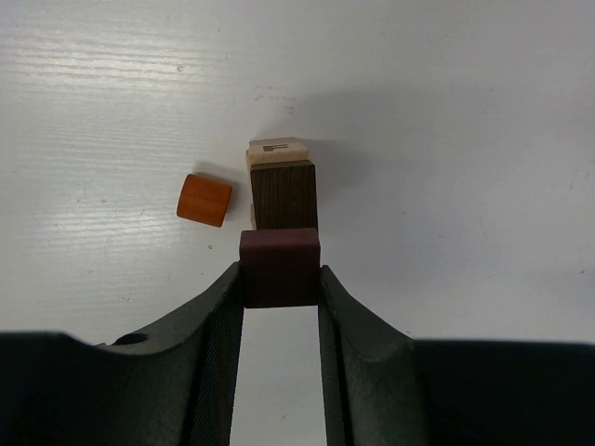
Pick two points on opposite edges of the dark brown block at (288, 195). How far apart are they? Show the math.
Physical size ≈ 2.9 cm
Edge pixels: (253, 197), (315, 194)
Apparent size = √((315 − 253)² + (197 − 194)²) = 62 px
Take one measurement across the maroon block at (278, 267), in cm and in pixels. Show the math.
Physical size ≈ 2.8 cm
Edge pixels: (242, 269), (319, 266)
Apparent size = √((319 − 242)² + (269 − 266)²) = 77 px
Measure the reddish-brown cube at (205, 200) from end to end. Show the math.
Physical size ≈ 3.0 cm
Edge pixels: (180, 192), (226, 207)
Apparent size = √((226 − 180)² + (207 − 192)²) = 48 px
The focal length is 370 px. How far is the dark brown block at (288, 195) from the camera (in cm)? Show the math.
Distance from the camera = focal length × physical size ÷ apparent size = 370 × 2.9 ÷ 62 = 17.3 cm
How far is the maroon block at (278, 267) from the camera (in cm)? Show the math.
Distance from the camera = focal length × physical size ÷ apparent size = 370 × 2.8 ÷ 77 = 13.5 cm
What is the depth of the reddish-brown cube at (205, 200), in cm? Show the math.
Distance from the camera = focal length × physical size ÷ apparent size = 370 × 3.0 ÷ 48 = 23.1 cm
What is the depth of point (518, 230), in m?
0.294
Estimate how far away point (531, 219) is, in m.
0.292
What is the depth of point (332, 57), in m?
0.234
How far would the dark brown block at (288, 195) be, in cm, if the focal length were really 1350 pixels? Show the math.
Distance from the camera = focal length × physical size ÷ apparent size = 1350 × 2.9 ÷ 62 = 63.1 cm
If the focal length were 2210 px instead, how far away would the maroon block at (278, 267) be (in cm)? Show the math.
Distance from the camera = focal length × physical size ÷ apparent size = 2210 × 2.8 ÷ 77 = 80.4 cm
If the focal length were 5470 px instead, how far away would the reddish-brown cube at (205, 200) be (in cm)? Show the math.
Distance from the camera = focal length × physical size ÷ apparent size = 5470 × 3.0 ÷ 48 = 341.9 cm
